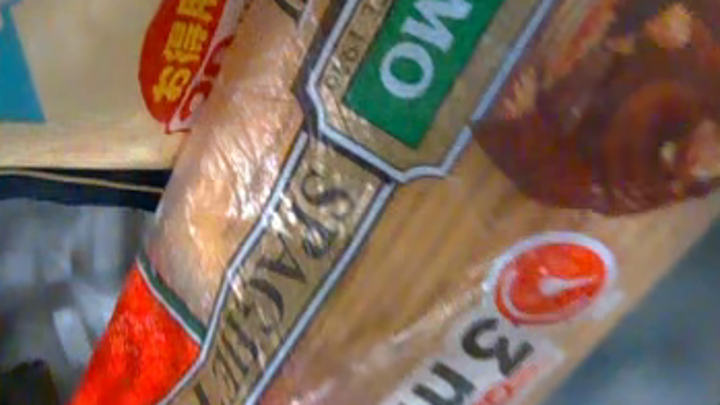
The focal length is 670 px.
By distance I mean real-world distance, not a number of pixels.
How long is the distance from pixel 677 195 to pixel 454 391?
48 millimetres

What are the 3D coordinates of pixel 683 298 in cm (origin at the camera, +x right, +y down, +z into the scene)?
(6.9, 2.1, 14.1)

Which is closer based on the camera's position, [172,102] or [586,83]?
[586,83]

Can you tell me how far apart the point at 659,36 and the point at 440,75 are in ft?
0.10

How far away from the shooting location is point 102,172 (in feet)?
0.41

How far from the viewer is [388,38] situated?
0.308 feet

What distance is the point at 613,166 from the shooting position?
95mm

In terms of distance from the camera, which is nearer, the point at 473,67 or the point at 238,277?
the point at 473,67

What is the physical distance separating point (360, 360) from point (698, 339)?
7.9 cm

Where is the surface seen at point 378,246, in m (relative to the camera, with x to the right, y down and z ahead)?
(0.003, 0.007, 0.105)

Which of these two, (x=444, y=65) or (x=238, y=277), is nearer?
(x=444, y=65)

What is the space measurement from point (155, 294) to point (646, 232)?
8.8 cm

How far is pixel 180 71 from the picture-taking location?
11.2 centimetres

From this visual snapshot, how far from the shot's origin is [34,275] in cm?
19.4

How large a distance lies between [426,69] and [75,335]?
15.1cm

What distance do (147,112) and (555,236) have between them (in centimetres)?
7.0

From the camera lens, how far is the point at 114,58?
0.341 ft

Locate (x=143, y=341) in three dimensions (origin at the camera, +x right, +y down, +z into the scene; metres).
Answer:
(-0.042, 0.027, 0.135)

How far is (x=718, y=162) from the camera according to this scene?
9.5cm

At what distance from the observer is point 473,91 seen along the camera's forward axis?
9.3 cm

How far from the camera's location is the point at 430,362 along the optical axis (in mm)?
112
